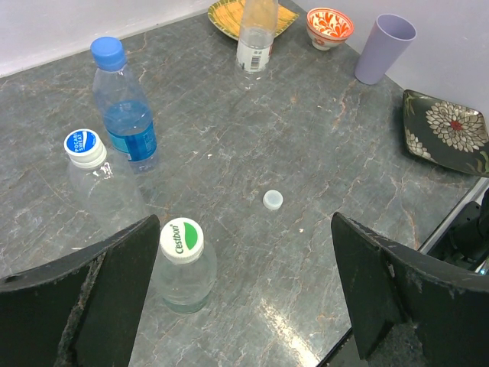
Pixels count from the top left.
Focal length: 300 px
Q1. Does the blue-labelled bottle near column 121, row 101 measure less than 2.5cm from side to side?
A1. no

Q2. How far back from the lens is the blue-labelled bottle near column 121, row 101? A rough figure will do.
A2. ~35cm

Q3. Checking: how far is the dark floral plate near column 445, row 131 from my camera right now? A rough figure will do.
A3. ~65cm

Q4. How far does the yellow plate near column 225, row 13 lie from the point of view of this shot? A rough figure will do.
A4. ~71cm

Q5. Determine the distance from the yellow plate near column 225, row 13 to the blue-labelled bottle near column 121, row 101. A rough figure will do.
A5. ~48cm

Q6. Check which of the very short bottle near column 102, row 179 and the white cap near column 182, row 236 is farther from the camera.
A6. the very short bottle

